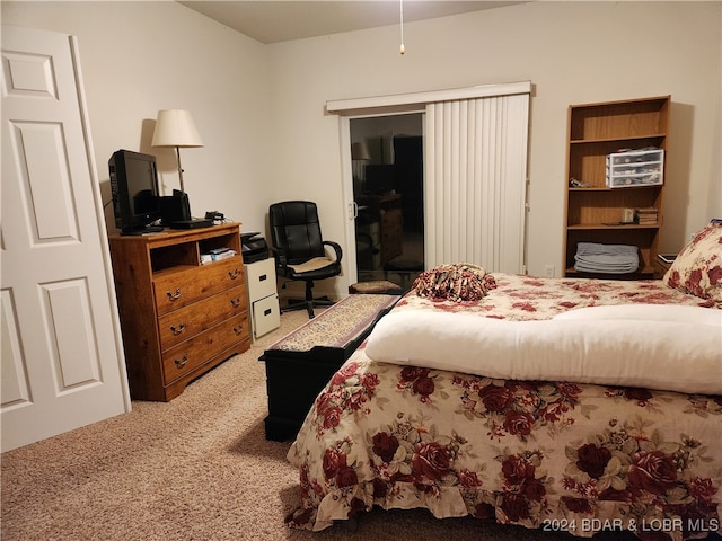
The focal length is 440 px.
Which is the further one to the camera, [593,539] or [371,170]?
[371,170]

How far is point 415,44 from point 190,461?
3.69 m

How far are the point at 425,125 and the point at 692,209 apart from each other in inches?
88.5

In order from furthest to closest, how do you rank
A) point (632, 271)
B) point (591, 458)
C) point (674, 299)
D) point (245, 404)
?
point (632, 271) > point (245, 404) > point (674, 299) > point (591, 458)

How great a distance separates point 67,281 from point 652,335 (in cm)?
250

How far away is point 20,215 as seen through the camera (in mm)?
2061

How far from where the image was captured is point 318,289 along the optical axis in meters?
4.71

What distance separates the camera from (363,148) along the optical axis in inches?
173

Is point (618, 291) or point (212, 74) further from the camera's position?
point (212, 74)

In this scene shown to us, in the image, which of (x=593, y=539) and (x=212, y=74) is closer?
(x=593, y=539)

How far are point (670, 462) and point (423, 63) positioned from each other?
3648 mm

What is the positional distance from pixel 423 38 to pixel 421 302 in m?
2.77

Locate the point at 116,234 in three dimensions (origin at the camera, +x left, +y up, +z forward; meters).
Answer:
(1.43, 0.21, 2.60)

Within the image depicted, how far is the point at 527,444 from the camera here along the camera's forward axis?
131cm

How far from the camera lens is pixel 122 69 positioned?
9.50 ft

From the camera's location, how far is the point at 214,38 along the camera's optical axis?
3697 millimetres

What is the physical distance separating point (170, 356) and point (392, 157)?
9.08 feet

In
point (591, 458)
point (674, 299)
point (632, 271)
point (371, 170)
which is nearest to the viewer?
point (591, 458)

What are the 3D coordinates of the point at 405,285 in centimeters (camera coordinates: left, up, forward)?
(-46, -16, 461)

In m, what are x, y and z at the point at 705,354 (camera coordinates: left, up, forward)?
(-0.91, -0.22, 1.17)

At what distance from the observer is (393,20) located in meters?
3.86

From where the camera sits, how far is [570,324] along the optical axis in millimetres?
1344

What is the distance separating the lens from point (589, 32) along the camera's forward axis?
11.5ft
